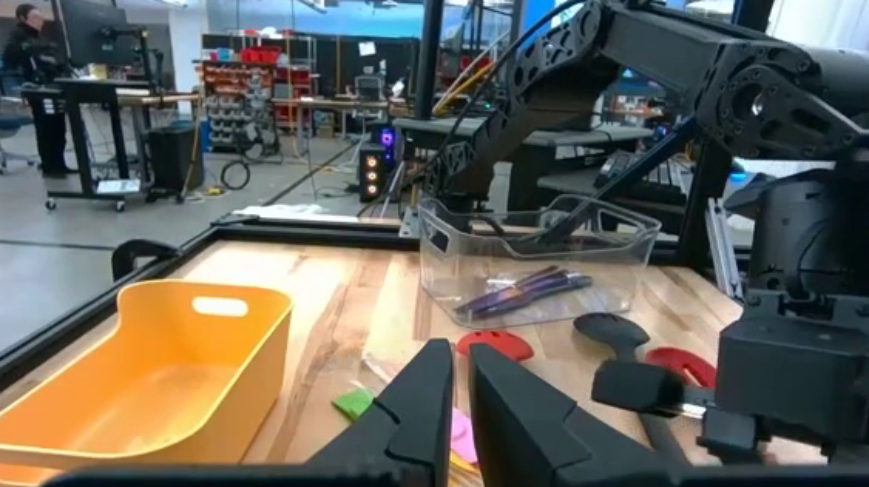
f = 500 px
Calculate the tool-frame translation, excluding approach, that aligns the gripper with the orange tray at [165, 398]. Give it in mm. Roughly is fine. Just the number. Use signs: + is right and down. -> -208, 172
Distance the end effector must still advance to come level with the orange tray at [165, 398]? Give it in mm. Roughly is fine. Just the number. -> 239
